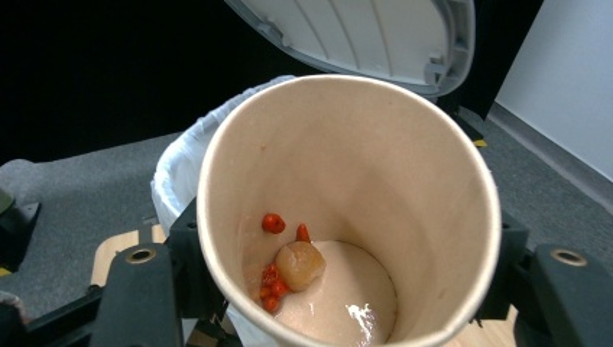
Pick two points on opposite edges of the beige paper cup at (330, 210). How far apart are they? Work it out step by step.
Real size ~ 6.6 cm
Edges: (197, 210), (499, 210)
Size in the image = 499 - 197 = 302 px
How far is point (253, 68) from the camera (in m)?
1.28
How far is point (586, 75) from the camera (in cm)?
121.0
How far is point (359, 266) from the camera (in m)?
0.15
